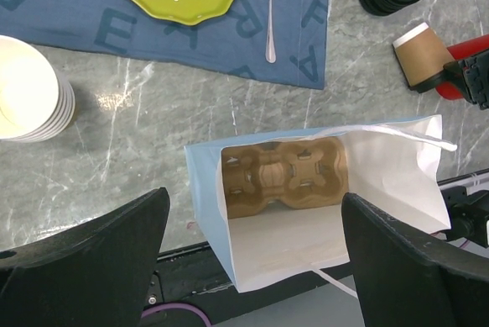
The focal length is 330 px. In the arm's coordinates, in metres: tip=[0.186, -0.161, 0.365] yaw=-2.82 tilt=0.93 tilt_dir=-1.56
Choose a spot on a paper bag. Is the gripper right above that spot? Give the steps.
Paper bag: at (393, 181)
Where the gripper would land: (172, 167)
Offset right in the picture ~ 0.217 m
Offset up in the picture ~ -0.010 m
Picture right, in the arm's axes = (cos(yaw), sin(yaw)) = (cos(-2.82), sin(-2.82)) = (-0.949, -0.316)
Picture up, in the arm's axes = (-sin(yaw), cos(yaw)) = (0.316, -0.949)
Move = offset right * picture right + offset up * picture up = 0.217 * (-0.949, -0.316) + (-0.010) * (0.316, -0.949) = (-0.209, -0.059) m
Target = tip + move = (0.186, -0.161) + (-0.209, -0.059) = (-0.023, -0.220) m
Distance to move = sqrt((-0.209)**2 + (-0.059)**2) = 0.217 m
Lined up (within 0.02 m)? 0.217 >= 0.02, so no
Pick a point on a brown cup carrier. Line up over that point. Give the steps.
Brown cup carrier: at (285, 177)
Where the gripper would land: (172, 167)
Offset right in the picture ~ 0.151 m
Offset up in the picture ~ -0.014 m
Picture right, in the arm's axes = (cos(yaw), sin(yaw)) = (cos(-2.82), sin(-2.82)) = (-0.949, -0.316)
Picture up, in the arm's axes = (-sin(yaw), cos(yaw)) = (0.316, -0.949)
Move = offset right * picture right + offset up * picture up = 0.151 * (-0.949, -0.316) + (-0.014) * (0.316, -0.949) = (-0.148, -0.034) m
Target = tip + move = (0.186, -0.161) + (-0.148, -0.034) = (0.038, -0.195) m
Distance to move = sqrt((-0.148)**2 + (-0.034)**2) = 0.152 m
Already lined up (within 0.02 m)? 0.152 >= 0.02, so no
